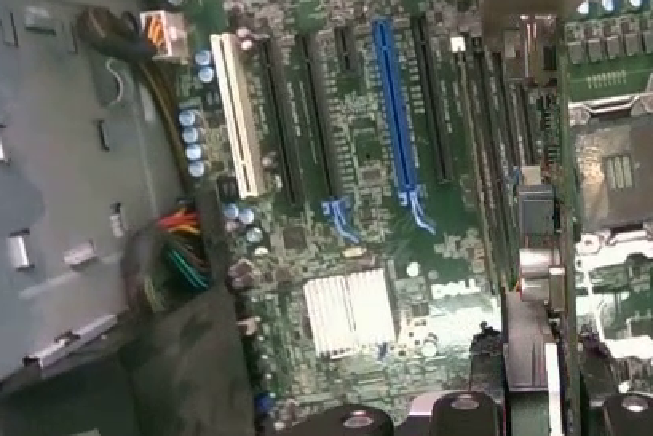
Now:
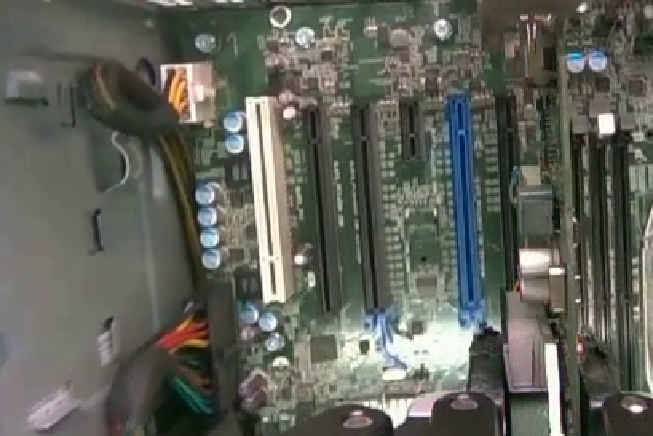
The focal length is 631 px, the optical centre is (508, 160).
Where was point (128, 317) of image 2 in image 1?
[132, 204]
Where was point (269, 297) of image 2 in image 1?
[244, 194]
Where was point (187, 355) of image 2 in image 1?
[183, 238]
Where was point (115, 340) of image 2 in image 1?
[124, 221]
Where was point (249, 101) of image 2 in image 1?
[214, 37]
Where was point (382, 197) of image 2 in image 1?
[328, 108]
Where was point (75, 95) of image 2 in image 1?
[76, 31]
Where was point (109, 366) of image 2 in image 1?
[121, 238]
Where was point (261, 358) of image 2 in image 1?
[245, 249]
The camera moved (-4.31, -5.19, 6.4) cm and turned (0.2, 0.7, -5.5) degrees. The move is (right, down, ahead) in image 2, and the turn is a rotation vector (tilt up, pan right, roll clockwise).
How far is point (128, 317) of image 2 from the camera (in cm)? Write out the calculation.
Match in image 1: (132, 204)
Lens distortion: small
Without the rotation = (132, 204) rotated by (-0.2, -0.7, 5.5) degrees = (119, 170)
Shift in y = 170 - 317 = -147 px
Pixels from centre = 170 - 160 = 10 px
Depth = (focal length * move down - pixels from centre * move ahead) / shift = (631 * (-5.19) - 10 * 6.4) / (-147) = (-3274.89 - 64) / (-147) = -3338.89 / (-147) = 22.7 cm
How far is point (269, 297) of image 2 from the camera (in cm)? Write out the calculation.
Match in image 1: (244, 194)
Lens distortion: small
Without the rotation = (244, 194) rotated by (-0.2, -0.7, 5.5) degrees = (233, 170)
Shift in y = 170 - 297 = -127 px
Pixels from centre = 170 - 160 = 10 px
Depth = (focal length * move down - pixels from centre * move ahead) / shift = (631 * (-5.19) - 10 * 6.4) / (-127) = (-3274.89 - 64) / (-127) = -3338.89 / (-127) = 26.3 cm
